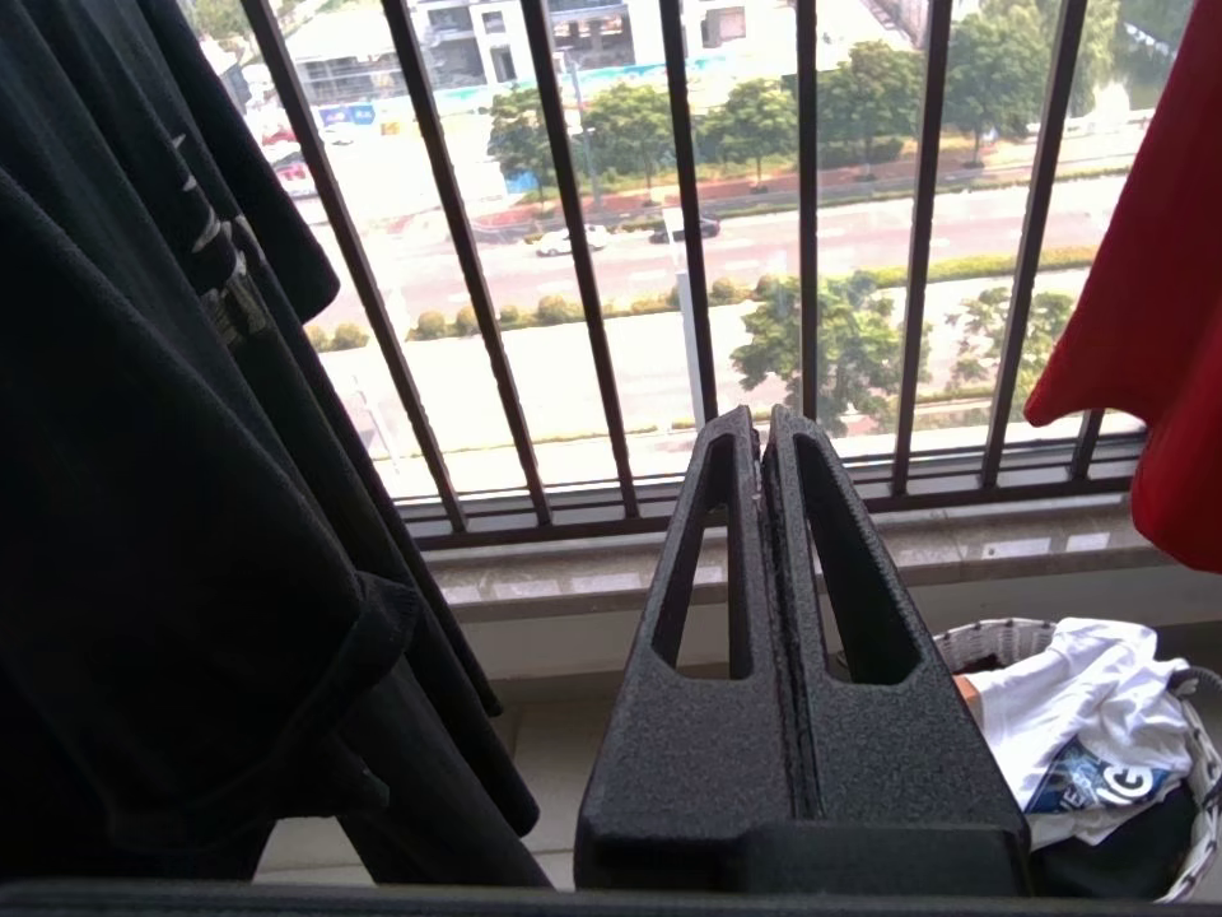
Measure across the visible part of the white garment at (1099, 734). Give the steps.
Physical size ≈ 21.1 cm
Endpoints: (1055, 630), (1134, 814)
Apparent size = √((1134 − 1055)² + (814 − 630)²) = 200 px
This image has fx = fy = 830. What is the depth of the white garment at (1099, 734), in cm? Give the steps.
Distance = focal length × physical size / apparent size = 830 × 21.1 / 200 = 87.6 cm
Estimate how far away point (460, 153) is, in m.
0.921
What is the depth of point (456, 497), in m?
1.228
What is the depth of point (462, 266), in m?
1.009
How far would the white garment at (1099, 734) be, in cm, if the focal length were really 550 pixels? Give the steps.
Distance = focal length × physical size / apparent size = 550 × 21.1 / 200 = 58.0 cm
